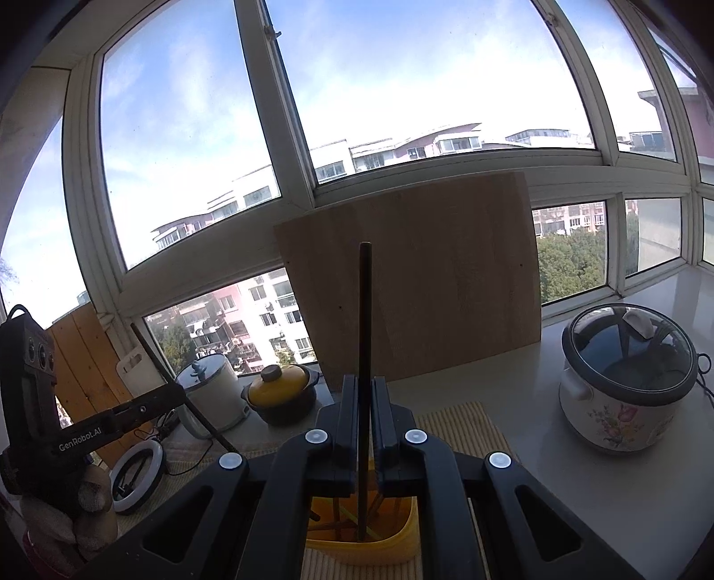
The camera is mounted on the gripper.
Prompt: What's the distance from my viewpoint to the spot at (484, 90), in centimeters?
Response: 47.9 centimeters

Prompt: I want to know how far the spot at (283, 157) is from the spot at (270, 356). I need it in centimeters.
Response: 53.8 centimeters

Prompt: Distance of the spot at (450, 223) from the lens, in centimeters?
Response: 51.4 centimeters

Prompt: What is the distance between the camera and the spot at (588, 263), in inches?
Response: 25.0 inches

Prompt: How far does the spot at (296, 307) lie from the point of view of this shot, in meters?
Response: 0.707 meters

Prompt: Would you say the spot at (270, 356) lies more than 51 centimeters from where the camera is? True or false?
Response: true

